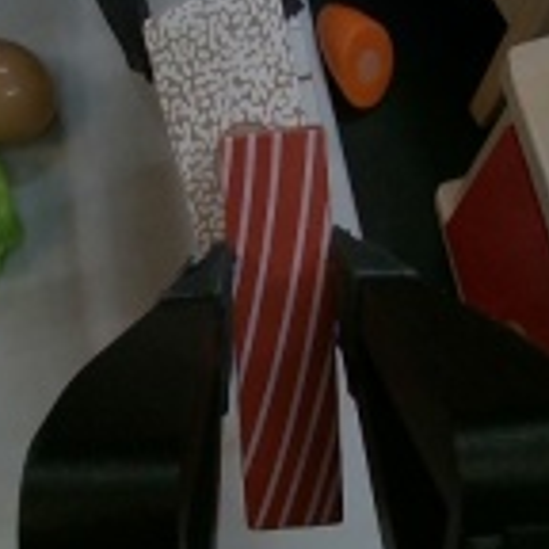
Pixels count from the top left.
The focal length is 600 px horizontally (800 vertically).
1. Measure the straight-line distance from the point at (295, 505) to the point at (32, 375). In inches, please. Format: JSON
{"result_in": 7.3}
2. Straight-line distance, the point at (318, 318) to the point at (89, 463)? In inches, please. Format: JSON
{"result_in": 2.7}
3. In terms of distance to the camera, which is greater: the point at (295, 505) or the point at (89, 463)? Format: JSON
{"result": "point at (295, 505)"}
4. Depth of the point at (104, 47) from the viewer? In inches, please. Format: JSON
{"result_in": 12.7}
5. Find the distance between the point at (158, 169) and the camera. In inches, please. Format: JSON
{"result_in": 12.1}
